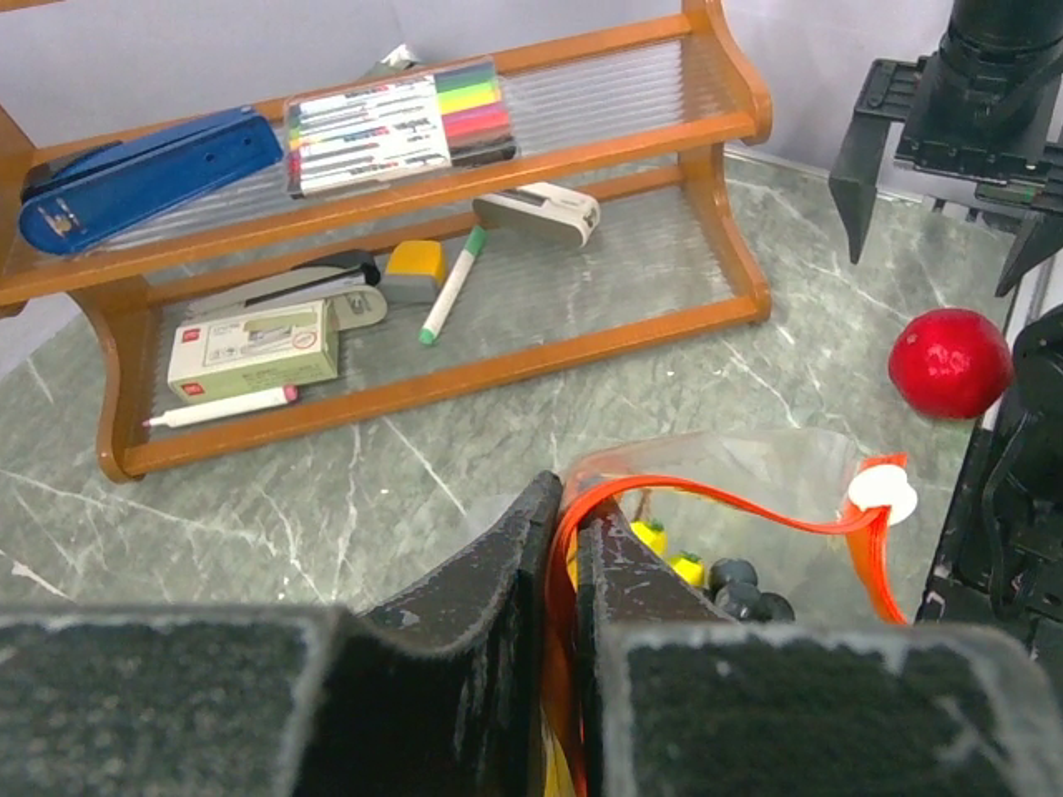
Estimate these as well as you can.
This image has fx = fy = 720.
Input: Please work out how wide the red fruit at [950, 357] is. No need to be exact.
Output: ~3 inches
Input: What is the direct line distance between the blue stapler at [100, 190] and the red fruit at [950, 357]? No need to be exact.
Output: ~21 inches
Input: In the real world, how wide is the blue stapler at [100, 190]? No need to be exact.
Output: ~2 inches
